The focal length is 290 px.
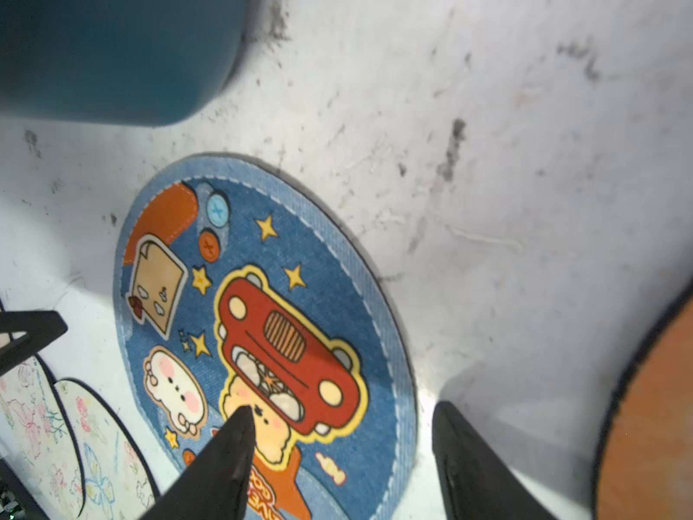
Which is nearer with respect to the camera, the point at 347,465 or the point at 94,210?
the point at 347,465

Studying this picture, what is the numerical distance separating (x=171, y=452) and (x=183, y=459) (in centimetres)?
1.2

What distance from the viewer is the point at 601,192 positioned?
0.07 m

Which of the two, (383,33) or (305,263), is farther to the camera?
(305,263)

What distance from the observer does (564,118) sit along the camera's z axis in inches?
2.81

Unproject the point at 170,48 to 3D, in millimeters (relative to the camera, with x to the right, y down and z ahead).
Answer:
(-48, -54, 78)

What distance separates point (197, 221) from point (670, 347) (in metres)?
0.16

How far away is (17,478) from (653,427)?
61.4cm

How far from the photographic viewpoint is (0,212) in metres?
0.24

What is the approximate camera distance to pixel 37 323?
0.16 meters

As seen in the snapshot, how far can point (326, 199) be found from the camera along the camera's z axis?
104 millimetres

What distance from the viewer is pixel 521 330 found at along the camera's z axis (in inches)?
3.34

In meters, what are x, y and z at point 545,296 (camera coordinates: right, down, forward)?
(0.054, 0.009, 0.080)

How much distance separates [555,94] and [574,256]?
1.49 inches

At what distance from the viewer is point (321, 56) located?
0.309 ft

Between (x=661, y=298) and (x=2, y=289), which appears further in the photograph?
(x=2, y=289)

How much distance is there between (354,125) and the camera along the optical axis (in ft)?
0.31
